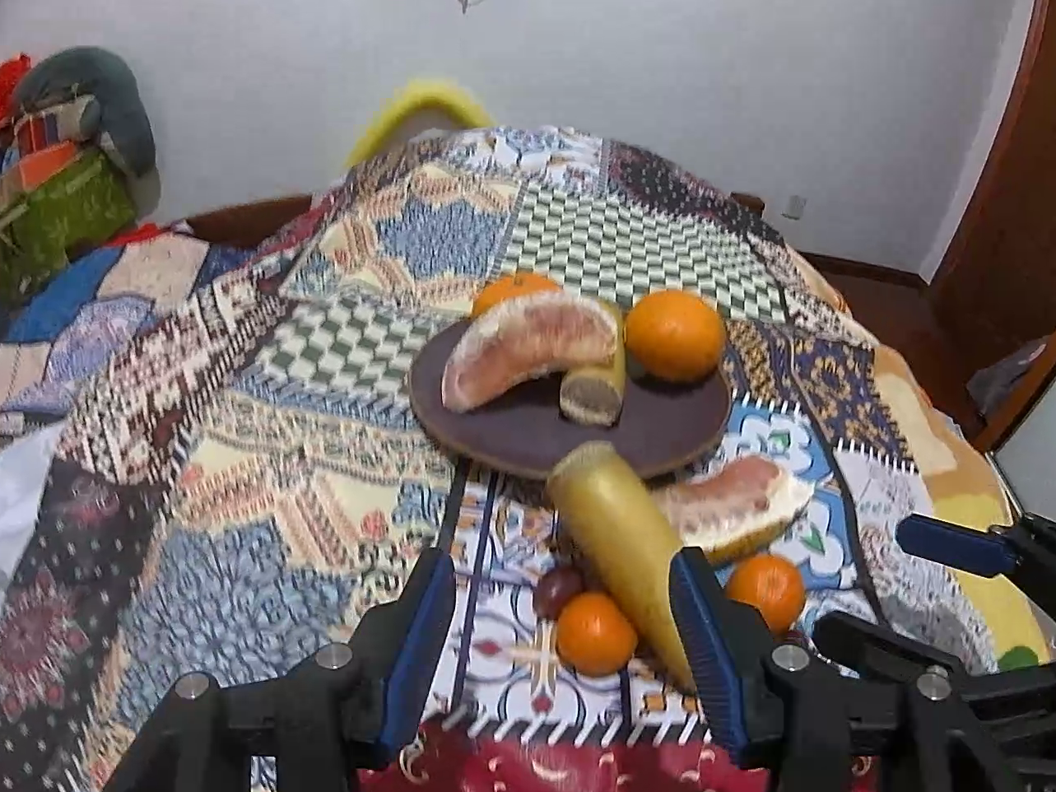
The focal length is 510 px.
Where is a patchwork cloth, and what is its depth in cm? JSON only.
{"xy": [245, 485], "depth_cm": 21.8}
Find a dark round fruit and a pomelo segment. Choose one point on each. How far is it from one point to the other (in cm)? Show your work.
Dark round fruit: at (561, 582), depth ≈ 20.8 cm
Pomelo segment: at (529, 337), depth ≈ 27.4 cm
Gap across the image ≈ 11.7 cm
Depth gap = 27.4 − 20.8 = 6.6 cm
Straight-line distance = √(gap across the image² + depth gap²) = √(11.7² + 6.6²) = 13.4 cm
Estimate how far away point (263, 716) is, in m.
0.060
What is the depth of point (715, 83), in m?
1.208
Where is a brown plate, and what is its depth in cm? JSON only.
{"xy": [520, 433], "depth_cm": 27.6}
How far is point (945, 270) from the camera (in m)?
1.673
